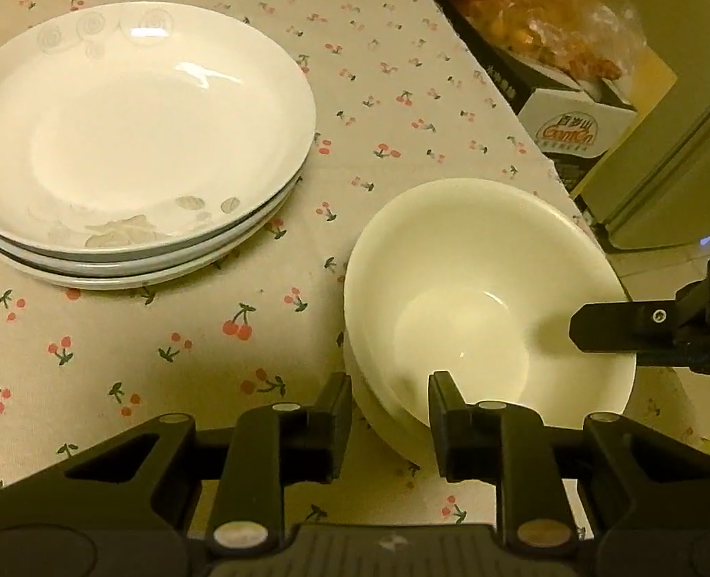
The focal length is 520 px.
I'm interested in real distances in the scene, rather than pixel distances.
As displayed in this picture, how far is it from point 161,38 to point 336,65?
0.129m

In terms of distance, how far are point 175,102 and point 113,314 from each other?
11.6 cm

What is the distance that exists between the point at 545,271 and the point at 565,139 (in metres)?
0.563

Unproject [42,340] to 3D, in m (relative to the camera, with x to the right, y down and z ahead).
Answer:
(-0.122, 0.021, 0.173)

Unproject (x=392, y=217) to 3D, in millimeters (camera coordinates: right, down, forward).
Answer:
(14, -26, 186)

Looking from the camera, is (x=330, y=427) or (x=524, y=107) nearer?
(x=330, y=427)

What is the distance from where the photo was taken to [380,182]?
0.913ft

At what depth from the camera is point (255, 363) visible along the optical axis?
7.91 inches

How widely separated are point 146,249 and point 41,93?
0.445ft

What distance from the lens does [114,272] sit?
0.164m

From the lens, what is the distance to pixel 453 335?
0.684ft

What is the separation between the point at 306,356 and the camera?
0.686 feet

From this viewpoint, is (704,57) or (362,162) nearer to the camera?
(362,162)

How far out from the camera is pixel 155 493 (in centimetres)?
7.0

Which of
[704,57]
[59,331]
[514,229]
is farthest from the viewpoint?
[704,57]

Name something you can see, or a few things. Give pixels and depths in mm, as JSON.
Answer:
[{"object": "bowl", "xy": [465, 272], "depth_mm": 214}]

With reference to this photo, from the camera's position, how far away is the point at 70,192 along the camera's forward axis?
0.192m

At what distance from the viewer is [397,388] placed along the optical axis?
18.8cm
